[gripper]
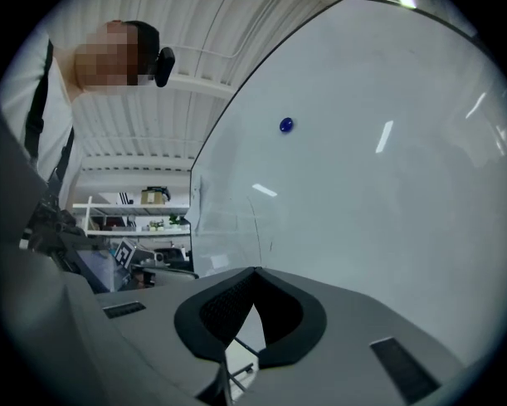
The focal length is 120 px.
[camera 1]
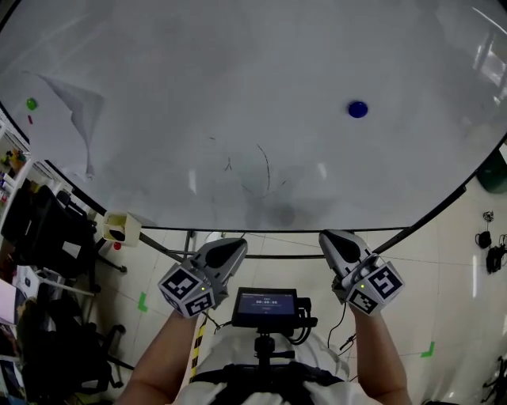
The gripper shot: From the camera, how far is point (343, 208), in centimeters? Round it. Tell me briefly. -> 14 cm from the camera.
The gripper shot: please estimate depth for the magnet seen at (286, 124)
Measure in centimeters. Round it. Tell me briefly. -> That's 20 cm.
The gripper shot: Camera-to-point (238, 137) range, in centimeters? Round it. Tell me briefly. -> It's 36 cm away.
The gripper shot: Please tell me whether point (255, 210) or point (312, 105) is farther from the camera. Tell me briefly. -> Farther: point (255, 210)
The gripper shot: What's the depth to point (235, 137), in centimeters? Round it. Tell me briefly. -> Estimated at 37 cm.
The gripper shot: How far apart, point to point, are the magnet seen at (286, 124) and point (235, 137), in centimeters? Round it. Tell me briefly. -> They're about 22 cm apart.
